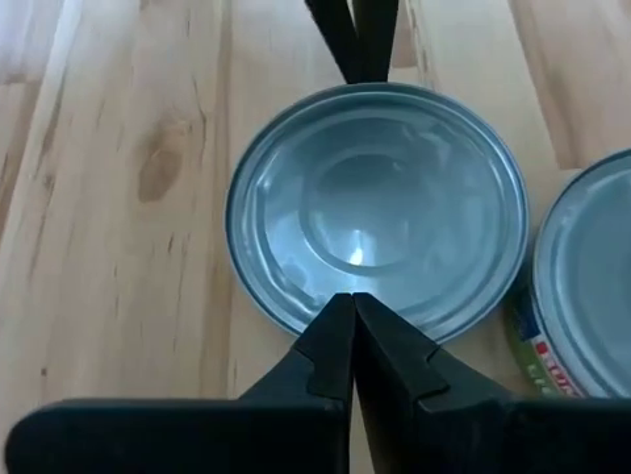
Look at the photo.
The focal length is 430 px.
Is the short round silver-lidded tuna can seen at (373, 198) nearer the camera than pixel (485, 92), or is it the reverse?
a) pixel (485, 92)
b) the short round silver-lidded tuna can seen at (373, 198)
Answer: b
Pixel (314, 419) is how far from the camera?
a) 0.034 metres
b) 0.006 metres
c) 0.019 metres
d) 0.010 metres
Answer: a
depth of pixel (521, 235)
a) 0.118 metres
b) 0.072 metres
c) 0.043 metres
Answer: a
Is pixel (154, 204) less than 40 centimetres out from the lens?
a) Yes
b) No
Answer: a
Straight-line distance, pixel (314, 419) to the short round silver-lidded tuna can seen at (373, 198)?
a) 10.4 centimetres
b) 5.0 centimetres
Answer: a
